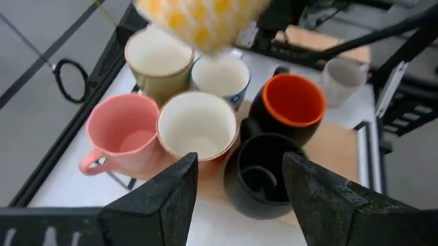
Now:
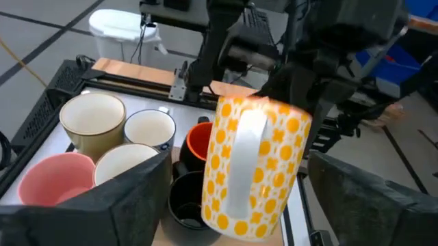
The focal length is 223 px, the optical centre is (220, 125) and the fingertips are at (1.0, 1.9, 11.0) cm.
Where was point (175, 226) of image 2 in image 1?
[239, 192]
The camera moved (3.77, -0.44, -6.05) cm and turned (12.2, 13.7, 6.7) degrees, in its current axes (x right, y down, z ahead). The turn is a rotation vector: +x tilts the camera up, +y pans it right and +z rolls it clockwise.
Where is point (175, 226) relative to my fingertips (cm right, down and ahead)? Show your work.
Same point in image 1: (239, 192)
Lens distortion: small
Without the rotation = (239, 192) rotated by (-12.2, -13.7, -6.7) degrees = (196, 249)
Disparity in y = 249 - 226 = 23 px
Pixels from centre = 249 - 125 = 124 px
Depth = (focal length * move down - pixels from centre * move ahead) / disparity = (223 * (-0.44) - 124 * (-6.05)) / 23 = (-98.12 - (-750.2)) / 23 = 652.08 / 23 = 28.4 cm
Right of the camera ~ -5.8 cm
Down from the camera ~ 13.0 cm
Offset = (right, down, depth) - fingertips = (-5.8, 13.0, 28.4) - (1.0, 1.9, 11.0) = (-6.8, 11.1, 17.4) cm
Between the fingers? no
